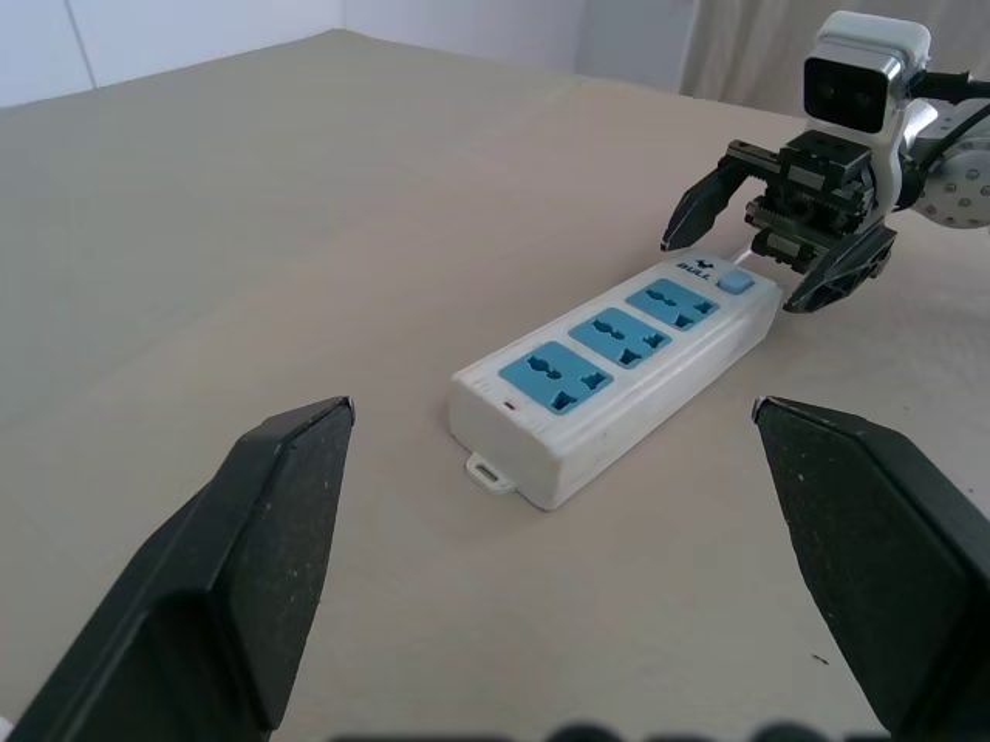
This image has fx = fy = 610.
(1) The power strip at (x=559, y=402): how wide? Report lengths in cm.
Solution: 6.6 centimeters.
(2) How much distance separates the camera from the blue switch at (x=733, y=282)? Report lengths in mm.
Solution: 307 millimeters.
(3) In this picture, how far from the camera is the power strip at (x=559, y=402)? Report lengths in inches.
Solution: 9.3 inches.
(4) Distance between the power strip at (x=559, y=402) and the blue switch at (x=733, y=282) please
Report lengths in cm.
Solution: 13.3 centimeters.
